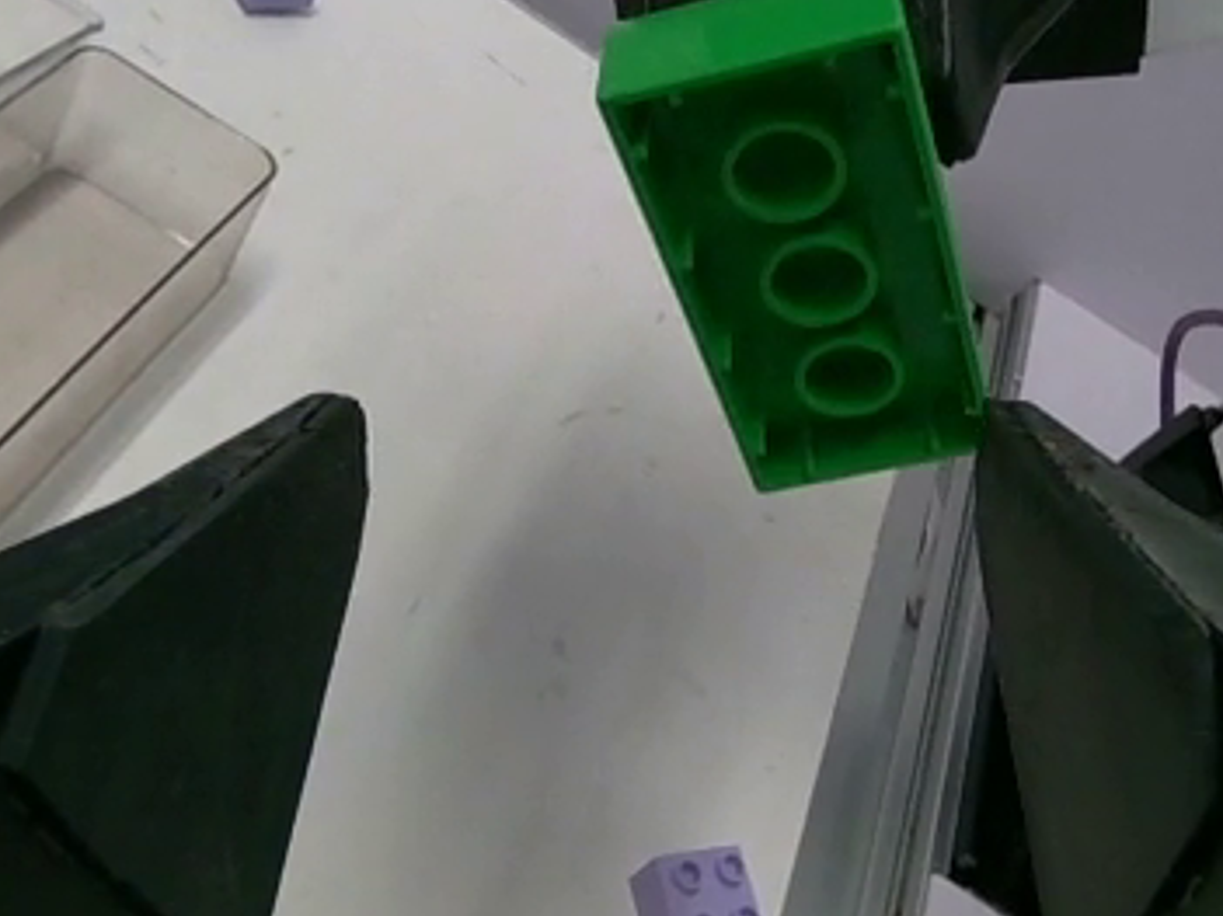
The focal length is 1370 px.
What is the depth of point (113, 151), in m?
0.492
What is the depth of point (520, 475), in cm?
51.6
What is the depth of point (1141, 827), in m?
0.090
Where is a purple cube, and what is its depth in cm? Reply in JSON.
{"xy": [695, 896], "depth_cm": 42.0}
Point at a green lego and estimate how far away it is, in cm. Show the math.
Location: (764, 106)
Opposite edges: (668, 265), (942, 199)
Span in pixels = sqrt((942 - 668)^2 + (265 - 199)^2) = 282 px
Actual span: about 3.1 cm
Depth = focal length * actual span / span in pixels = 1370 * 3.1 / 282 = 15.1 cm
